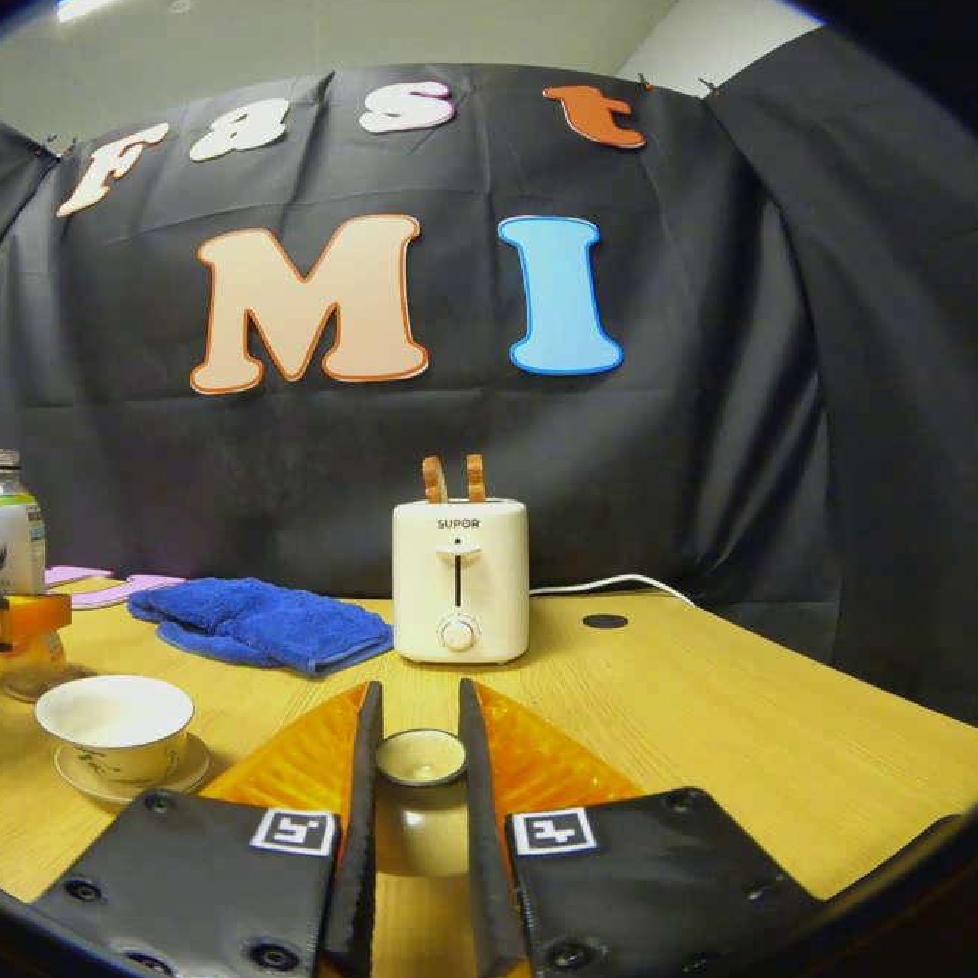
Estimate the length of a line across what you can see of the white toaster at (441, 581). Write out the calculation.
Physical size: about 13.0 cm
Opposite edges: (393, 583), (528, 580)
Size in the image = sqrt((528 - 393)^2 + (583 - 580)^2) = 135 px
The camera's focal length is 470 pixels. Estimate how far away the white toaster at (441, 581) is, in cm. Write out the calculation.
Depth = focal length * physical size / size in the image = 470 * 13.0 / 135 = 45.3 cm
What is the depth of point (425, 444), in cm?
72.4
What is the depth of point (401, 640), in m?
0.45
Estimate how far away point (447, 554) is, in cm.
41.8
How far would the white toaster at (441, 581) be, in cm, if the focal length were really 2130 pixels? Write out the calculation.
Depth = focal length * physical size / size in the image = 2130 * 13.0 / 135 = 205.1 cm
